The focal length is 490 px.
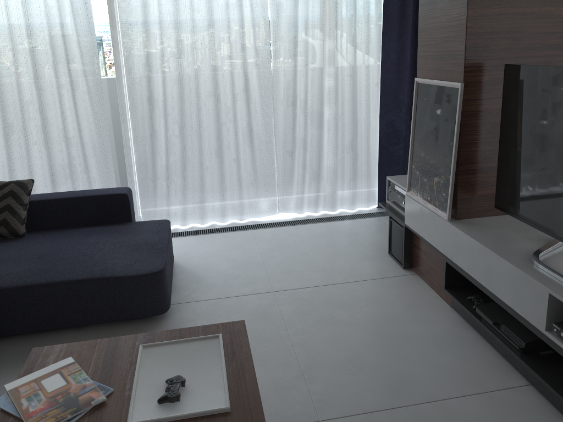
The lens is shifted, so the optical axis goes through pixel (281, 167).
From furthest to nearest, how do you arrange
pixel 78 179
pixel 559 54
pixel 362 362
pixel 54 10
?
pixel 78 179
pixel 54 10
pixel 559 54
pixel 362 362

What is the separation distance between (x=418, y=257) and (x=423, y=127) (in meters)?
0.82

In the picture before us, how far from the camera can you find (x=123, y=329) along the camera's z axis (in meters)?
2.55

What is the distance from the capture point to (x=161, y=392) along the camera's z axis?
156 centimetres

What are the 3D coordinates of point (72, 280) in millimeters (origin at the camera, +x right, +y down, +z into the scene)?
(-1059, 573, 2464)

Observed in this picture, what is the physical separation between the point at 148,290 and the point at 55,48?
2.06 m

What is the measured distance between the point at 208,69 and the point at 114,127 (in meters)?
0.89

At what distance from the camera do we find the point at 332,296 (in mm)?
2794

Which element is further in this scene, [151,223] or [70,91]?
[70,91]

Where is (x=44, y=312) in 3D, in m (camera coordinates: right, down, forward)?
(-1.20, 0.74, 2.47)

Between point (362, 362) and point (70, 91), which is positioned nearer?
point (362, 362)

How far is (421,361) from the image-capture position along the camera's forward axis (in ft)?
7.20

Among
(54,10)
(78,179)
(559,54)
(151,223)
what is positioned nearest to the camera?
(559,54)

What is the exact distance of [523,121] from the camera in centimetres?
216

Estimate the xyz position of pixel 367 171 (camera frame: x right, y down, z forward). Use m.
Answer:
(0.74, 0.03, 4.18)

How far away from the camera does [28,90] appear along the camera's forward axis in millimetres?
3622

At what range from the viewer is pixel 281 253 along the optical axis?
11.2 ft

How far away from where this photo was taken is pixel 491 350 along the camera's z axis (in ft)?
7.41

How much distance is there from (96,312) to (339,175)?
2.30 m

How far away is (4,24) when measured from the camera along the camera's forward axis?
3.49 metres

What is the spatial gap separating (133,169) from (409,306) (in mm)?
2416

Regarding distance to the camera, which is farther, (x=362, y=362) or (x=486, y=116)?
(x=486, y=116)

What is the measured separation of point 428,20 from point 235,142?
1822 mm
